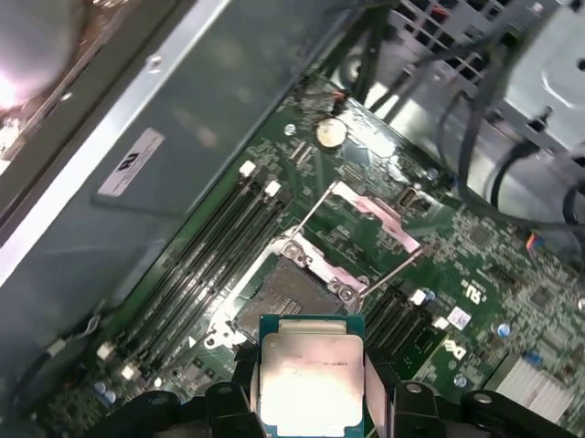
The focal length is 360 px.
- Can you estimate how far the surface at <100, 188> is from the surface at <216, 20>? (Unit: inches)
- 2.8 inches.
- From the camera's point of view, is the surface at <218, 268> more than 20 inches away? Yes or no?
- No.
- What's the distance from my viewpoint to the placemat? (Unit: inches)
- Not in frame.
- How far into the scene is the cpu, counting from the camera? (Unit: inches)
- 5.7 inches.
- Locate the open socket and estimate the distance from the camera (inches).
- <287, 298>, 9.5 inches
